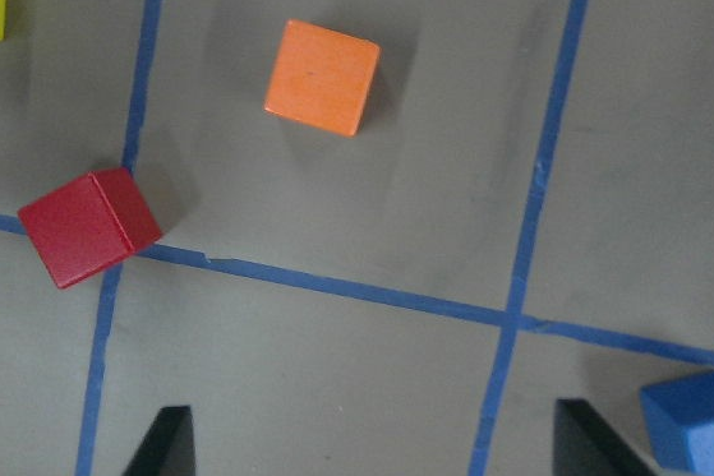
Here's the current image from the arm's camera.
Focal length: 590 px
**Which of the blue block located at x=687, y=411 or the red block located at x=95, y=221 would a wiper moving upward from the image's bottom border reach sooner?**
the blue block

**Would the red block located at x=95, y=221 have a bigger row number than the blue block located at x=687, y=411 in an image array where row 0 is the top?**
no

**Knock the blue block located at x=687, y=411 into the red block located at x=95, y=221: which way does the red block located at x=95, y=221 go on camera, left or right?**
left

